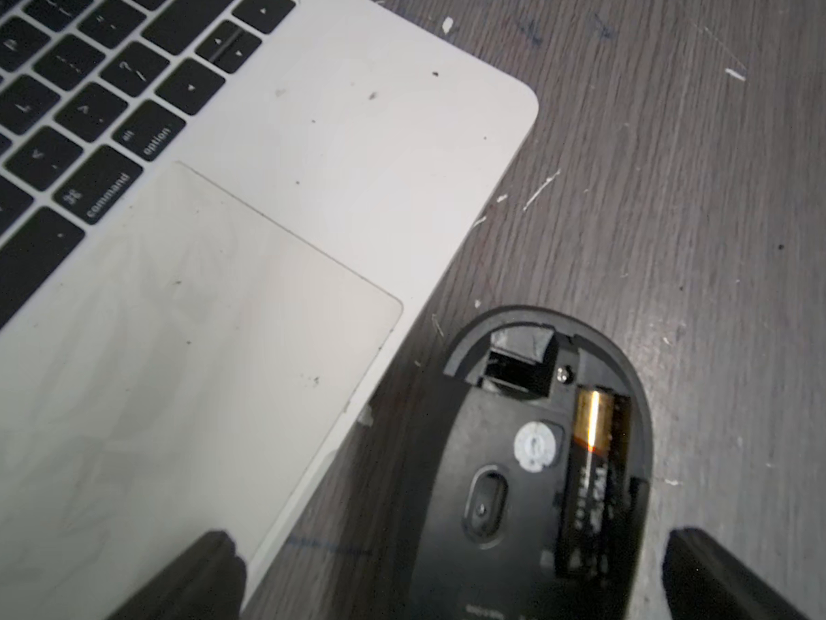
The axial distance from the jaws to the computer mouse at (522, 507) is 7 millimeters.
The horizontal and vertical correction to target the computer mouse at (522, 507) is 17 millimeters right and 6 millimeters up.
